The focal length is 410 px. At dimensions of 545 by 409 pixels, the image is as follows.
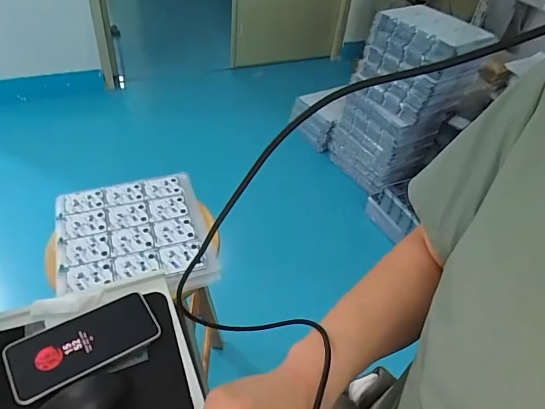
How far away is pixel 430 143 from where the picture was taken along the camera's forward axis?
5.214 feet

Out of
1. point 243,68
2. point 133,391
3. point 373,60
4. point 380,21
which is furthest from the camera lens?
point 243,68

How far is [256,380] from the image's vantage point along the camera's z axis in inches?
13.91

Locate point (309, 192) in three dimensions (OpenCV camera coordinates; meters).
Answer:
(0.168, -0.053, 1.882)

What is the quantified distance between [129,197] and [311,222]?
1.211m

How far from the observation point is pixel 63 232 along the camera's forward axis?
28.07 inches

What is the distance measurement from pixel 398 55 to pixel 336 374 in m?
1.300

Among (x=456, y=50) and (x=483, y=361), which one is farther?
(x=456, y=50)

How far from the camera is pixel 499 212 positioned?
281mm

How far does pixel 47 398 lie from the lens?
439 mm

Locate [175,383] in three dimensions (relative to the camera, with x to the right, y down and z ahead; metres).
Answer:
(-0.114, 0.209, 0.482)

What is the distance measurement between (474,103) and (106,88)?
1994mm

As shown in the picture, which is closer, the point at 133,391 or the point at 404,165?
the point at 133,391

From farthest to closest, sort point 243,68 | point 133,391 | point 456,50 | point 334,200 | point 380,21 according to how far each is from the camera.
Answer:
1. point 243,68
2. point 334,200
3. point 380,21
4. point 456,50
5. point 133,391

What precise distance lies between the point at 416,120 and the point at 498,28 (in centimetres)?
98.9

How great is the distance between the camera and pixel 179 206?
2.521 feet

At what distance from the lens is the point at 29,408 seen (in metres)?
0.430

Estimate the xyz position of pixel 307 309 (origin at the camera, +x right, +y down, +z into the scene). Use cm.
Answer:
(15.5, 47.0, 185.2)

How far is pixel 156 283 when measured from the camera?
0.575 m

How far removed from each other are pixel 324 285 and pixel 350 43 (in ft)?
5.492

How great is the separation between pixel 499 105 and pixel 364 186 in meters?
1.470

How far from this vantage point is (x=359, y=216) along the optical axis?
195.6 centimetres

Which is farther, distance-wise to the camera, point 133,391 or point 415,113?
point 415,113
